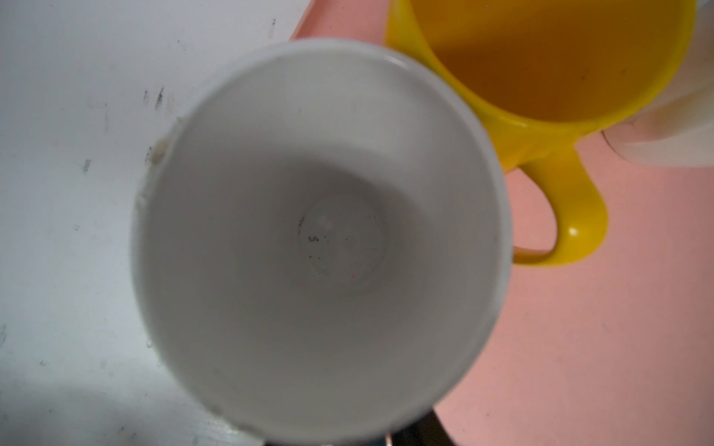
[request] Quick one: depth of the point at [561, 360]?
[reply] 151 millimetres
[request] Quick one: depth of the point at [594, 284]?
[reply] 155 millimetres
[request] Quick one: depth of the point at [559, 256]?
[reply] 83 millimetres
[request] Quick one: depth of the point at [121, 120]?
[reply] 167 millimetres
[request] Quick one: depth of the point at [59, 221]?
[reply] 160 millimetres
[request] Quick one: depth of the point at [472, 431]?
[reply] 147 millimetres
